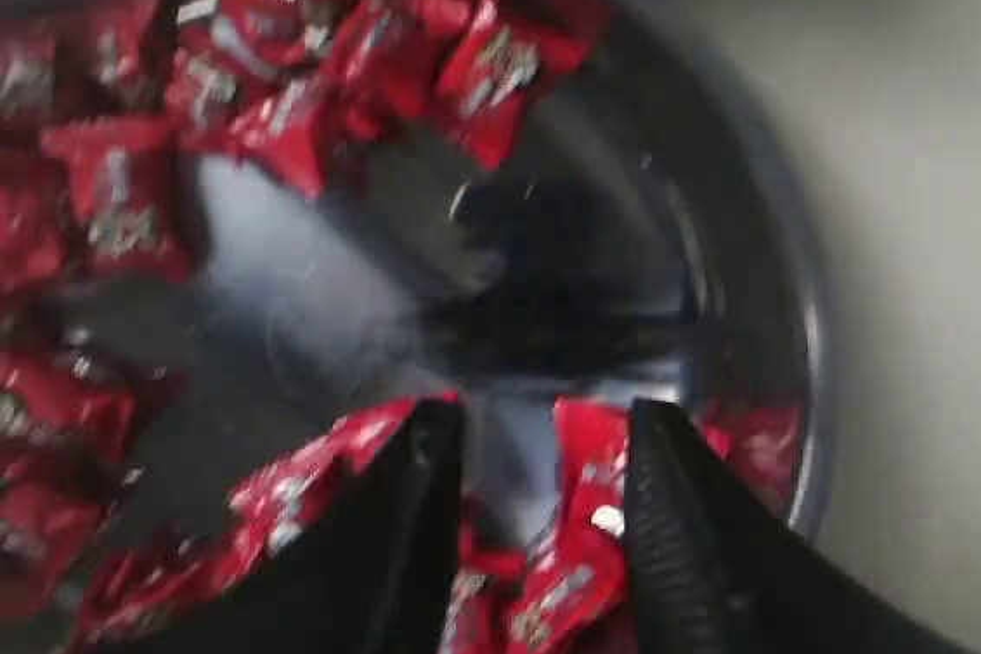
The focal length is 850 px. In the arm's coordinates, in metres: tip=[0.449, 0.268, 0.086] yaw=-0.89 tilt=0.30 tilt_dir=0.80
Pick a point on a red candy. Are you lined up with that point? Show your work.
Red candy: at (122, 160)
Spot straight below the gripper: (556, 335)
Offset right in the picture ≈ -0.102 m
Offset up in the picture ≈ 0.041 m
Picture right, in the arm's axes = (cos(yaw), sin(yaw)) = (cos(-0.89), sin(-0.89)) = (0.629, -0.777)
Picture up, in the arm's axes = (-sin(yaw), cos(yaw)) = (0.777, 0.629)
Move = offset right * picture right + offset up * picture up = -0.102 * (0.629, -0.777) + 0.041 * (0.777, 0.629) = (-0.032, 0.105) m
New position = tip + move = (0.449, 0.268) + (-0.032, 0.105) = (0.417, 0.373) m
Length of the move = sqrt((-0.032)^2 + 0.105^2) = 0.110 m
Lined up (within 0.02 m)? 0.110 >= 0.02, so no
